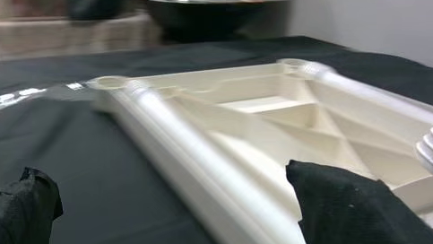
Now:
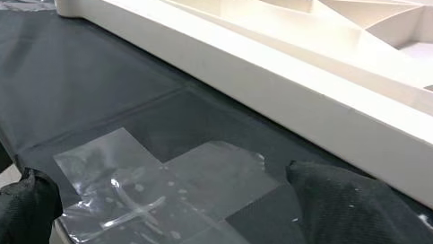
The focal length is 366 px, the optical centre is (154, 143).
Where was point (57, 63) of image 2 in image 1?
[72, 166]
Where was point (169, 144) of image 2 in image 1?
out of view
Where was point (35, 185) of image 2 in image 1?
on the gripper
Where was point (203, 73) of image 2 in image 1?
[201, 211]
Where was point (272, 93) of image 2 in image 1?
out of view
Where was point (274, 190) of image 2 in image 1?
out of view
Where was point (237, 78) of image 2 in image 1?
[228, 231]
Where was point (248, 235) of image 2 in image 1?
out of view
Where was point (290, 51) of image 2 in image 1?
[291, 210]
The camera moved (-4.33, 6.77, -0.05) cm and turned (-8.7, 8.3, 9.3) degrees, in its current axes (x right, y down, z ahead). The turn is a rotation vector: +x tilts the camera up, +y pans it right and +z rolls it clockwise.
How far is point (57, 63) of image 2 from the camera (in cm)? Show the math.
Same point in image 1: (72, 166)
Lens distortion: small
Without the rotation = (72, 166) rotated by (8.7, -8.3, -9.3) degrees = (15, 128)
Shift in y = 128 - 63 = 65 px
Pixels from centre = 128 - 143 = -15 px
Depth = (focal length · move down - pixels from centre · move ahead) / shift = (366 · 6.77 - (-15) · (-0.05)) / 65 = (2477.82 - 0.75) / 65 = 2477.07 / 65 = 38.1 cm
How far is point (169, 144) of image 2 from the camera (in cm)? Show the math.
Same point in image 1: out of view, so can't triangulate
Depth by eye ≈ 25.6 cm
